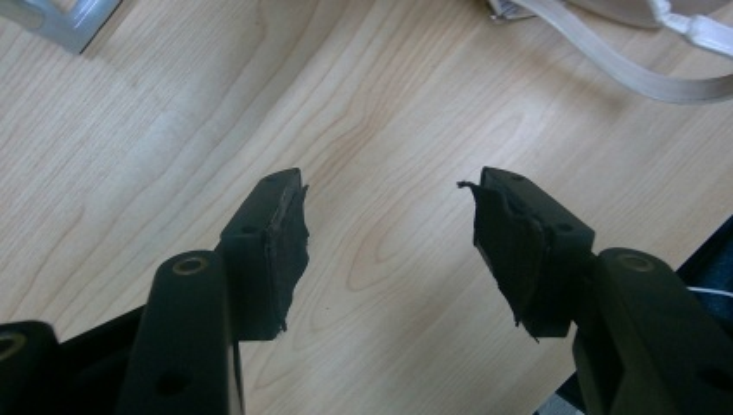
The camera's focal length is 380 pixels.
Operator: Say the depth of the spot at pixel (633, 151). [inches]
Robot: Approximately 7.8 in.
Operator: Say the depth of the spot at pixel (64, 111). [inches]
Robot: Approximately 7.1 in.
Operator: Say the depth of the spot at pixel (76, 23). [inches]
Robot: Approximately 6.6 in.
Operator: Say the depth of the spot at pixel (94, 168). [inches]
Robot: Approximately 7.3 in.
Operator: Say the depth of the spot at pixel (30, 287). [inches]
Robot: Approximately 7.5 in.
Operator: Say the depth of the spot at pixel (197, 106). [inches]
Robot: Approximately 7.2 in.
